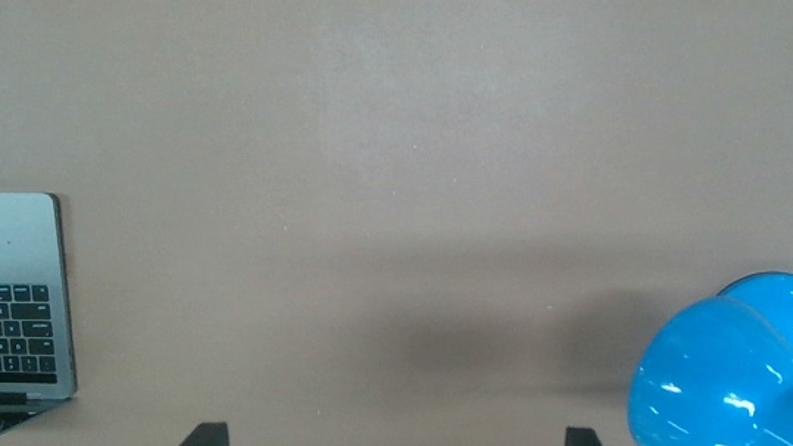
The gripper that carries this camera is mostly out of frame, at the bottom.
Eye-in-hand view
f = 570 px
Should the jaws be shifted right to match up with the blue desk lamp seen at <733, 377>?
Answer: Yes
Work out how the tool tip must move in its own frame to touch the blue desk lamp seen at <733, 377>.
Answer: 17.7 cm right, 4.0 cm down, 15.0 cm forward
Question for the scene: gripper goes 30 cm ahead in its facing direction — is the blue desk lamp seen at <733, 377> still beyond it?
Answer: No
